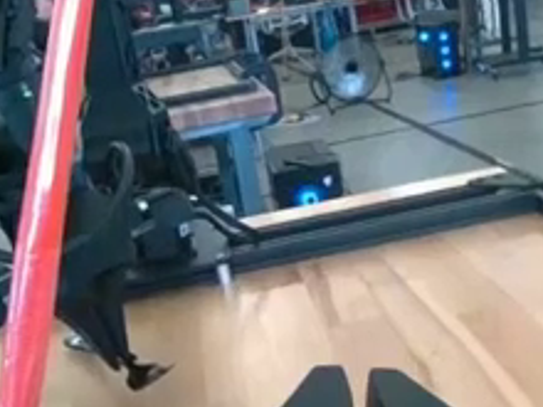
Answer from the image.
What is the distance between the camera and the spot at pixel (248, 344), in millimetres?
About 612 mm
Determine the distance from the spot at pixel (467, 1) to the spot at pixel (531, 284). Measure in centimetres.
About 455.8 cm
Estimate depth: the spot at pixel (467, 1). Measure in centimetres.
About 488.4 cm
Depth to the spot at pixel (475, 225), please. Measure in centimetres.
About 77.3 cm
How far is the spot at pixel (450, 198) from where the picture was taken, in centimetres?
About 83.2 cm
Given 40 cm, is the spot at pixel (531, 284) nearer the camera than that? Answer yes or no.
No
